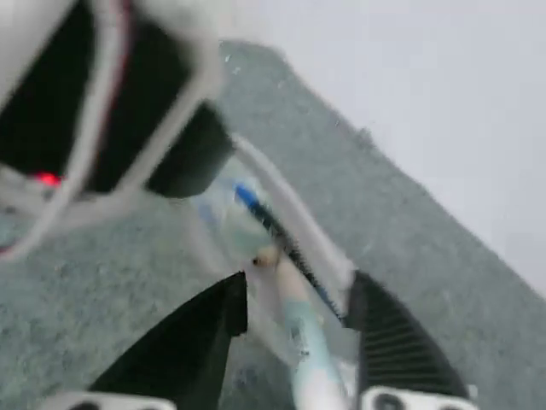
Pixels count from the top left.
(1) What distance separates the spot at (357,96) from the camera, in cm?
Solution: 49.5 centimetres.
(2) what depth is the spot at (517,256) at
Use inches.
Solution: 15.5 inches.
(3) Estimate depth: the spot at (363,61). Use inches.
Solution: 18.8 inches.
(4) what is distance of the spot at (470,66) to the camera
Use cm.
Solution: 38.8 centimetres.
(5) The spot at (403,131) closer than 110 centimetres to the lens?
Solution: Yes.
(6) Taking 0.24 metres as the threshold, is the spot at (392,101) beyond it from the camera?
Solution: Yes.
